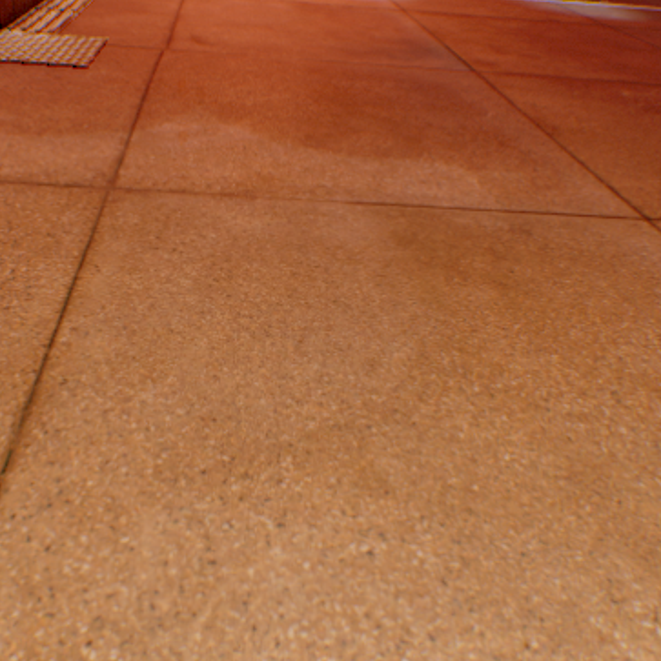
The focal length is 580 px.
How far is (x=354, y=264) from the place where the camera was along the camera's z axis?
138 centimetres

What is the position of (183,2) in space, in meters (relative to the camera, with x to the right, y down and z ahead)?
(-0.96, -2.13, 3.53)

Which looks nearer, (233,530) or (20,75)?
(233,530)

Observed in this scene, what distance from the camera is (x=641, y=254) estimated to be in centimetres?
163

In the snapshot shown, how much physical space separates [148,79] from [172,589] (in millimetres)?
2110

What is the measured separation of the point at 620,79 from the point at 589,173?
1.50 meters

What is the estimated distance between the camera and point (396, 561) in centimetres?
82

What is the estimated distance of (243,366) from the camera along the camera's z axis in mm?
1052

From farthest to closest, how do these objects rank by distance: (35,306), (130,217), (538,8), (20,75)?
1. (538,8)
2. (20,75)
3. (130,217)
4. (35,306)

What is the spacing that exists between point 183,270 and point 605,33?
4.12 m

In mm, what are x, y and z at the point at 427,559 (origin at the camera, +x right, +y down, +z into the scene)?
(120, 303, 833)

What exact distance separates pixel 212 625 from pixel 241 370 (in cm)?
44

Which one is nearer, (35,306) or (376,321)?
(35,306)

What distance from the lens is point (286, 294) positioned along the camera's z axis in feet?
4.09

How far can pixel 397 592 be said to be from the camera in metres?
0.79

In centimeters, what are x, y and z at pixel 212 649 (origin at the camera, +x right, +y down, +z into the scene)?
(-14, 36, 69)

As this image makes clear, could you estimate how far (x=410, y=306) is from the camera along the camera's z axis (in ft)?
4.21

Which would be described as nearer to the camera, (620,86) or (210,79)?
(210,79)

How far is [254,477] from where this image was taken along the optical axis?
876 millimetres

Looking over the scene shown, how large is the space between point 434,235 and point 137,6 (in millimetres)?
2861

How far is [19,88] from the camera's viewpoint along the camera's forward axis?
1.98m

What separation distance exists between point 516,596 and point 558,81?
2813 mm

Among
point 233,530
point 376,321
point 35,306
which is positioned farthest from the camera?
point 376,321
